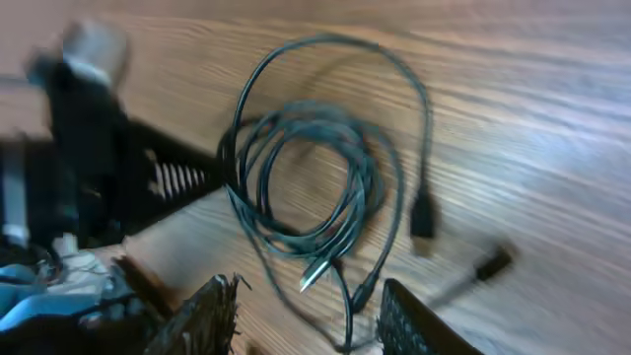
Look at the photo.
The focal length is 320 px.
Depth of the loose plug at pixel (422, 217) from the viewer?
223 mm
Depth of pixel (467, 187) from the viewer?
206 mm
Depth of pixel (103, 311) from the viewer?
391 mm
